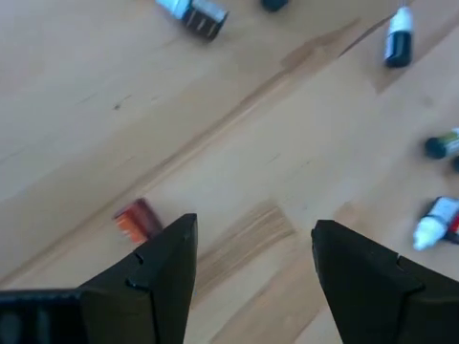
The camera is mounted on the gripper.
The small dark bottle located at (x=398, y=49): lateral and vertical shift needed to align the TCP? 12.1 centimetres right, then 6.6 centimetres up
The white cap located at (x=430, y=230): lateral and vertical shift needed to align the TCP? 14.3 centimetres right, then 6.5 centimetres down
